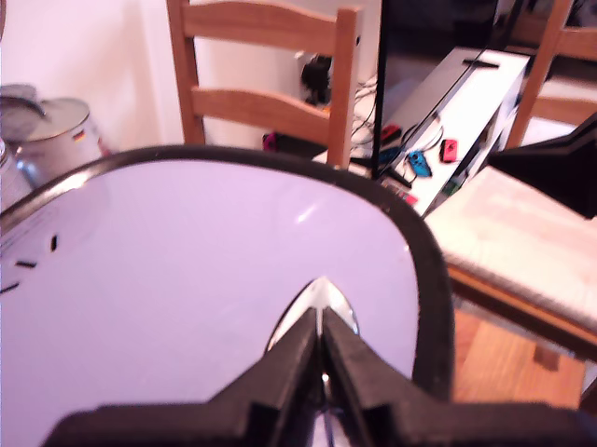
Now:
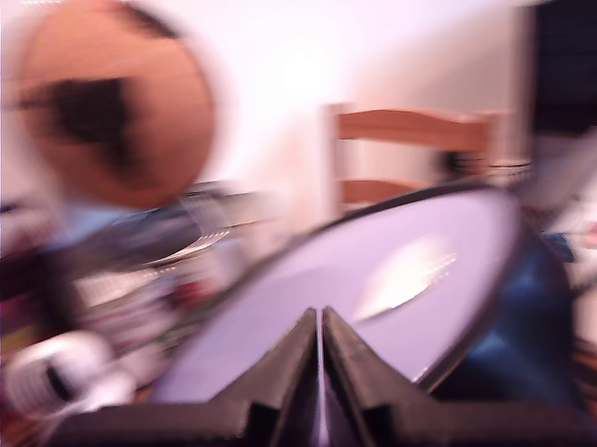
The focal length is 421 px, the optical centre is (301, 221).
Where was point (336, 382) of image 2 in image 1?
on the gripper
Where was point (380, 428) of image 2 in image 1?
on the gripper
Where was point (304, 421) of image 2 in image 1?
on the gripper
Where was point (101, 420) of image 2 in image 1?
on the gripper
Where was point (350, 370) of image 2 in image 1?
on the gripper
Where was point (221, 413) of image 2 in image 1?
on the gripper
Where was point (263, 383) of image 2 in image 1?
on the gripper
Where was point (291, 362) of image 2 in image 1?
on the gripper
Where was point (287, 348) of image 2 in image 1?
on the gripper
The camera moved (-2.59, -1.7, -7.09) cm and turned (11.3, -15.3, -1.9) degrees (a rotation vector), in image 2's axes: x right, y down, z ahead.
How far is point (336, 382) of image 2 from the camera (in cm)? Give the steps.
Match in image 1: it moves with the camera, so can't triangulate
Depth by eye ≈ 9.9 cm
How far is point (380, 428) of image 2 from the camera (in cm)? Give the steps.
Match in image 1: it moves with the camera, so can't triangulate
Depth by eye ≈ 6.2 cm
